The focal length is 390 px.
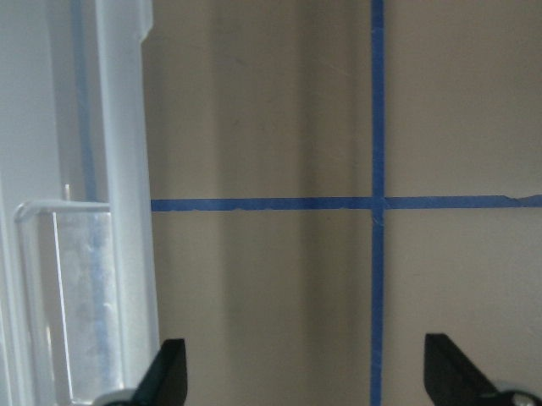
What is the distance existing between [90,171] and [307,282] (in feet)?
0.663

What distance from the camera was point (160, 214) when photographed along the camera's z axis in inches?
12.91

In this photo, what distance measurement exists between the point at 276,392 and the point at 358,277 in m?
0.125

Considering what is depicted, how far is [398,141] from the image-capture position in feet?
1.036

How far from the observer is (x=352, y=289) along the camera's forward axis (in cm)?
33.1

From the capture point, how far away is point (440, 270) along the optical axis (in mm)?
327

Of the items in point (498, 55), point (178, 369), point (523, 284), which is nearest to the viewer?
point (178, 369)

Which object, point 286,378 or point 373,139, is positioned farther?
point 286,378

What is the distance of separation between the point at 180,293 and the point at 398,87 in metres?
0.246

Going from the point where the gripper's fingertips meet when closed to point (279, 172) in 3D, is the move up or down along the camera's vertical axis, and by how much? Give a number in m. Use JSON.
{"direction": "up", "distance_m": 0.083}

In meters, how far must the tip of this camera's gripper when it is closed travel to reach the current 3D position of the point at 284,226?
0.171

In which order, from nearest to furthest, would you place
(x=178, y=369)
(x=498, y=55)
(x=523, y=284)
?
(x=178, y=369)
(x=498, y=55)
(x=523, y=284)

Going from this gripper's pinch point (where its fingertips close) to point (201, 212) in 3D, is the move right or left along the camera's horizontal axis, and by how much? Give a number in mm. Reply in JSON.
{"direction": "left", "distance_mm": 71}

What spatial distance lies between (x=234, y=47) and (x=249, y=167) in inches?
3.72

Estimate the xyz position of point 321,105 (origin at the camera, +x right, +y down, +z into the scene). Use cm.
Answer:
(3.9, -7.8, 31.4)

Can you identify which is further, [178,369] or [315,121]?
[315,121]

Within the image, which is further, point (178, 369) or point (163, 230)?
point (163, 230)

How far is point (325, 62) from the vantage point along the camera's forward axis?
310 millimetres

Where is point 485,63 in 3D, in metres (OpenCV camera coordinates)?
(0.166, -0.109, 0.306)

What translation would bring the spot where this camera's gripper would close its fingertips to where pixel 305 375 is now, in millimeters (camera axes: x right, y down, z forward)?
(16, 92, 181)

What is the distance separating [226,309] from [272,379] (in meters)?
0.074

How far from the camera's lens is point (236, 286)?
13.14 inches

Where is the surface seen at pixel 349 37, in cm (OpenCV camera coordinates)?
(6.0, -12.9, 30.7)

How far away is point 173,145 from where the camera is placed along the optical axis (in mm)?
321

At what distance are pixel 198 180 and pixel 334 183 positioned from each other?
0.364 ft

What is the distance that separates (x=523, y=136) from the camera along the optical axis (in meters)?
0.312

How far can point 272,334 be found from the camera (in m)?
0.338
